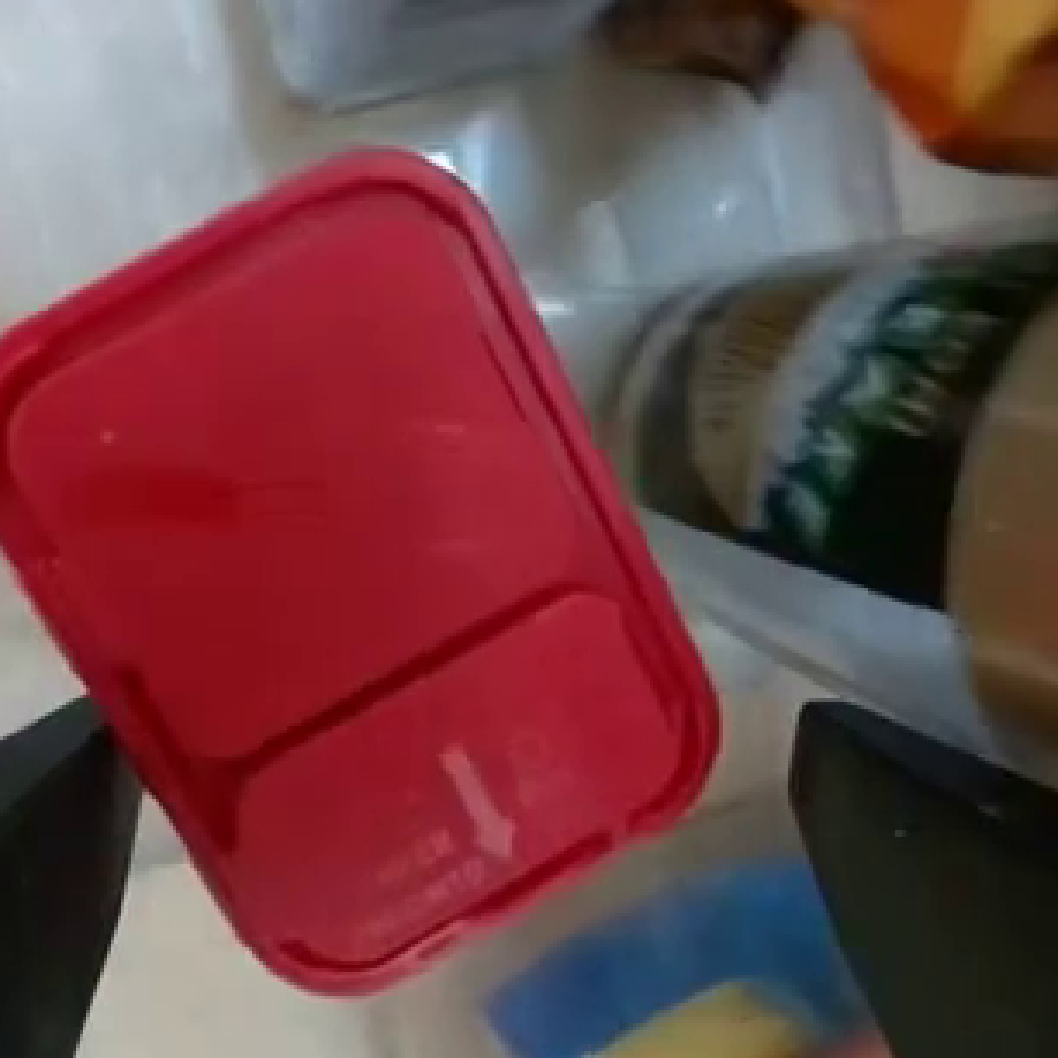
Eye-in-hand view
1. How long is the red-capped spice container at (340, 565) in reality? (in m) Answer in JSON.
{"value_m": 0.063}
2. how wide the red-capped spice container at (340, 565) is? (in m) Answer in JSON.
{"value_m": 0.045}
